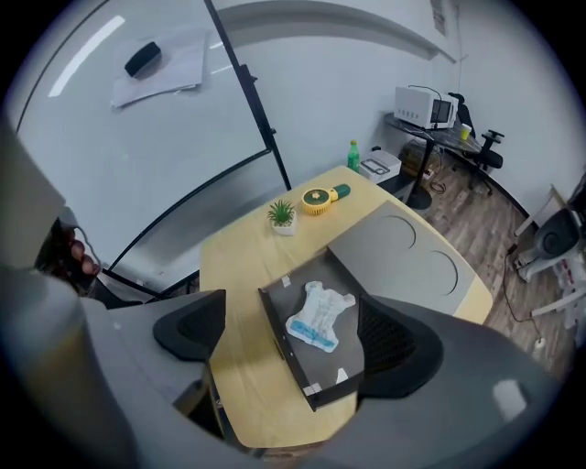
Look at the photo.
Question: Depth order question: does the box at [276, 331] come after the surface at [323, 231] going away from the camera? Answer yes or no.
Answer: no

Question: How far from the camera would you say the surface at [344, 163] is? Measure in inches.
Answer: It's 41.8 inches away.

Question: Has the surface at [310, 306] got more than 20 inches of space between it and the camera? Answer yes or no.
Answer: no

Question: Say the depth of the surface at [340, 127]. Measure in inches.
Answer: Roughly 32.2 inches from the viewpoint.

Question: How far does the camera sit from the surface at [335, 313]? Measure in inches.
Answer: About 7.8 inches from the camera.

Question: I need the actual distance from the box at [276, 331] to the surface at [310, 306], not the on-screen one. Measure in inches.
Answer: Just about 2.9 inches.

